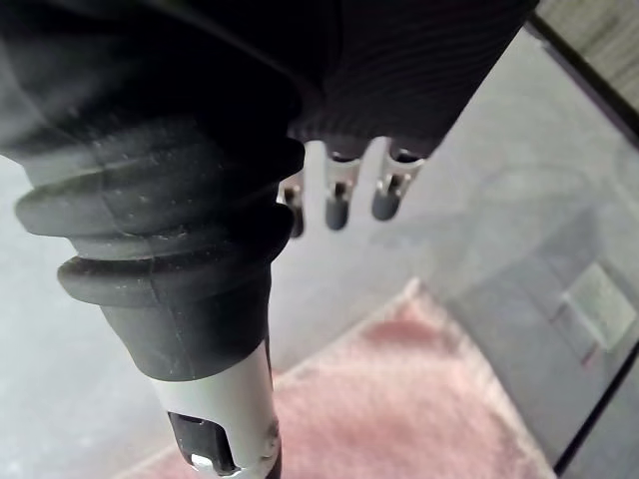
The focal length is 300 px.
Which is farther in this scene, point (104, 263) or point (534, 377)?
point (534, 377)

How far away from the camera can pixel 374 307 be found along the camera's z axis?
33.9cm

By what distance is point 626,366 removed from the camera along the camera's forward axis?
1.321 feet

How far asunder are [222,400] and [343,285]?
268 millimetres

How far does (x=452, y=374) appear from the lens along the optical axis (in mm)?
337

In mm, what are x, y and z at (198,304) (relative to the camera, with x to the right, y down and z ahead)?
(-23, 11, 61)

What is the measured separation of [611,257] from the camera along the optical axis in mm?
450

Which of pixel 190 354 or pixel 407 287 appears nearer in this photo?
pixel 190 354

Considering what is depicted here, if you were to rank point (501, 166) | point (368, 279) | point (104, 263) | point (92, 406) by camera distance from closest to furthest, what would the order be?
point (104, 263)
point (92, 406)
point (368, 279)
point (501, 166)

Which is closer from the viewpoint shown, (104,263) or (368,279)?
(104,263)

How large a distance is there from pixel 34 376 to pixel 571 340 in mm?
589

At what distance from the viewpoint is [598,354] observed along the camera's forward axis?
0.397 metres

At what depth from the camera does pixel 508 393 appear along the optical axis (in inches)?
13.74

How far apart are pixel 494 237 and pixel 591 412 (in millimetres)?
247

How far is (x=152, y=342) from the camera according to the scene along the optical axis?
0.065m

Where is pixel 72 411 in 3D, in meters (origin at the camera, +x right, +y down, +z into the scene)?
(-0.200, 0.135, 0.250)

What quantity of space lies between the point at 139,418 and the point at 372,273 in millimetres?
266

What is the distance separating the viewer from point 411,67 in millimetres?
66

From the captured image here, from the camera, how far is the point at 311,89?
0.064 m

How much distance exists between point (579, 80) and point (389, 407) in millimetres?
667

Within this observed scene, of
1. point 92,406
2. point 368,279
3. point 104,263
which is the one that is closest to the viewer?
point 104,263

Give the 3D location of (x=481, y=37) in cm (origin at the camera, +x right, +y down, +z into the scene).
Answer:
(3.3, -4.2, 5.9)

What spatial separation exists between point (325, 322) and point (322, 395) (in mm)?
71
